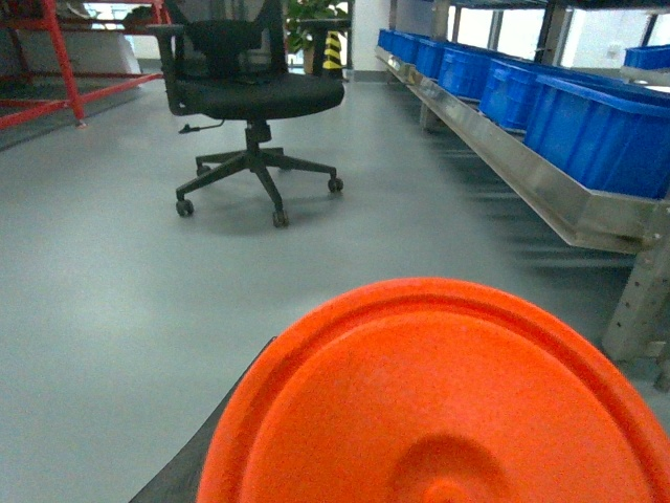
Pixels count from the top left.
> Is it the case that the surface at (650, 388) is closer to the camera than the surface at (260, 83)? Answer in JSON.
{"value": true}
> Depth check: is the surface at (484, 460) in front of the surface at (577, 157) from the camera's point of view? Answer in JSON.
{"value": true}
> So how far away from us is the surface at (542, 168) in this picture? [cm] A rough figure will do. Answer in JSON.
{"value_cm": 89}
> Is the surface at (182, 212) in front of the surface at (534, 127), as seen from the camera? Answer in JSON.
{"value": false}
